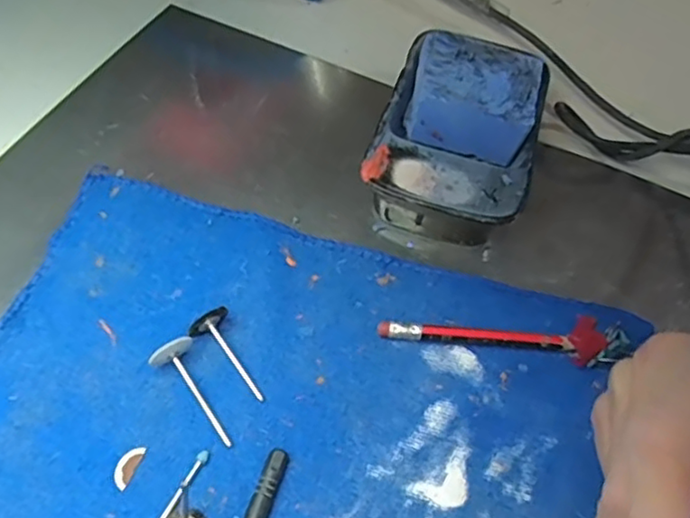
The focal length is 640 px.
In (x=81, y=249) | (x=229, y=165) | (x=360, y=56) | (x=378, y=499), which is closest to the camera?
(x=378, y=499)

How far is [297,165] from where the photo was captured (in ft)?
1.117

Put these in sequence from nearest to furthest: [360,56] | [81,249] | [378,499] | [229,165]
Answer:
[378,499], [81,249], [229,165], [360,56]

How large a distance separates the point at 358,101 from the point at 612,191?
15.5cm

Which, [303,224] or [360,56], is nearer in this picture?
[303,224]

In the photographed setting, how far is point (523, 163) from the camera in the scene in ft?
1.007

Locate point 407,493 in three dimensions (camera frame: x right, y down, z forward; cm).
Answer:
(2.6, 9.1, 24.7)

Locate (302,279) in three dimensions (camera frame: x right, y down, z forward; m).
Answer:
(-0.018, 0.010, 0.298)

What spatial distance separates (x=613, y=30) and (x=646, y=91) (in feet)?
0.219

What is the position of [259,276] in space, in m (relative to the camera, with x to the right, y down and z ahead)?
(-0.038, 0.008, 0.296)

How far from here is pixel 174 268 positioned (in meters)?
0.302

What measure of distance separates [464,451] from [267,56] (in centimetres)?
26.2

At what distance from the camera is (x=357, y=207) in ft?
1.064

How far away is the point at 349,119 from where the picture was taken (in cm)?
36.0

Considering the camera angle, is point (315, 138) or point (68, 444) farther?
point (315, 138)

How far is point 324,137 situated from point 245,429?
0.549ft

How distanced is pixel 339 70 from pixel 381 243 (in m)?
0.129

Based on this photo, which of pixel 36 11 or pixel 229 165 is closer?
pixel 229 165

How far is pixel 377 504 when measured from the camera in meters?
0.244

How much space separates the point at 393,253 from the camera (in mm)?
310

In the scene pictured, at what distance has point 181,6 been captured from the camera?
41.6 cm

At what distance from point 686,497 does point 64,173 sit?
0.308 m

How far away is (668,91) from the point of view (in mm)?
500
